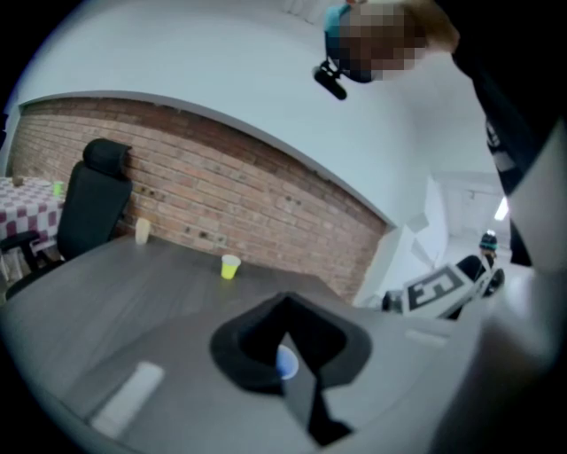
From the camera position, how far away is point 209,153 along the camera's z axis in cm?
55.5

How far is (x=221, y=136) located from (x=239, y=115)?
0.158 m

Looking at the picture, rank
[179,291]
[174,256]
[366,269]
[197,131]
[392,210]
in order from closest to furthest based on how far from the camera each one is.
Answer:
[179,291]
[174,256]
[197,131]
[392,210]
[366,269]

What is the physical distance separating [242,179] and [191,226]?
346 mm

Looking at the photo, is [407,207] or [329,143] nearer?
[329,143]

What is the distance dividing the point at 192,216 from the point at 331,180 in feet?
2.618

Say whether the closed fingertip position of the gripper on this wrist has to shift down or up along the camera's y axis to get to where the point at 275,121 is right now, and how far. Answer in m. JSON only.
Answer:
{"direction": "up", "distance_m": 0.521}

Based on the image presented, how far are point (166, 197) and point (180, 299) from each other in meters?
0.497

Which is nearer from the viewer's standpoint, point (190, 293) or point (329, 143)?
point (190, 293)

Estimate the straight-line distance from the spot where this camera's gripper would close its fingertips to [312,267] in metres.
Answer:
0.843

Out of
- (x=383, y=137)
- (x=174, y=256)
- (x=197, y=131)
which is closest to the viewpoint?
(x=174, y=256)

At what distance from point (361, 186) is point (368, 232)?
51.0 centimetres

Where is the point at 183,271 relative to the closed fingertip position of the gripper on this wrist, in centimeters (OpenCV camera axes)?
(-36.9, 11.2, 29.5)

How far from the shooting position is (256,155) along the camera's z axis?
0.636m

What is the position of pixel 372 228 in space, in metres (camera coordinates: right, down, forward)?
(0.801, 0.020, 1.079)

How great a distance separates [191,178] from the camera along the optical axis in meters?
0.549

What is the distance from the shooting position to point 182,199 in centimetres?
55.0

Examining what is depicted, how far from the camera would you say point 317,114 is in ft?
1.876

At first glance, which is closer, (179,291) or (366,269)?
(179,291)

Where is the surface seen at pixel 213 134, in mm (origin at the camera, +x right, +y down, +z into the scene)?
(-347, -453, 539)

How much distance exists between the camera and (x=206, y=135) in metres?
0.529

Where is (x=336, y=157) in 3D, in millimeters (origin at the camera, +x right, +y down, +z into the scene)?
(286, -375, 655)

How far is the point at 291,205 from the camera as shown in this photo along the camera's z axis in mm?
758

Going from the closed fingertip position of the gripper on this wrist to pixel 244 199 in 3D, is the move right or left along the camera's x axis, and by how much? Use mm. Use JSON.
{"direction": "left", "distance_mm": 209}

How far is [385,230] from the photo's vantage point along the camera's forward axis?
1.163 meters

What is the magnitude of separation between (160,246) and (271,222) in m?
0.559

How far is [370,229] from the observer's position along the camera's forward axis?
1.071m
